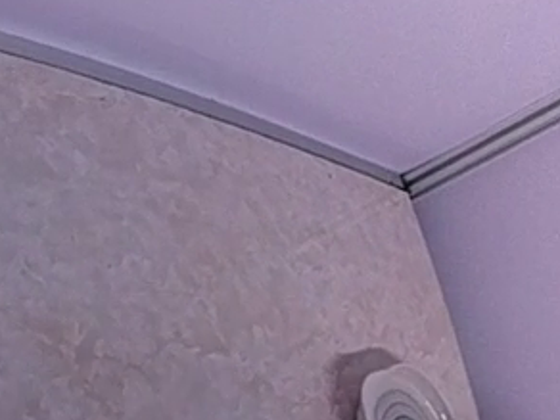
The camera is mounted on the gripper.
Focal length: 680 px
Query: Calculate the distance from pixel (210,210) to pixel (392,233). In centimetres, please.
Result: 32.4
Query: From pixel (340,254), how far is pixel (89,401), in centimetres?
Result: 35.8
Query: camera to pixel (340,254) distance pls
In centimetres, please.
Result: 67.1
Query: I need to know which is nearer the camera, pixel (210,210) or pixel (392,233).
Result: pixel (210,210)
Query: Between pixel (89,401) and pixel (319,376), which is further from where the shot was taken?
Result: pixel (319,376)
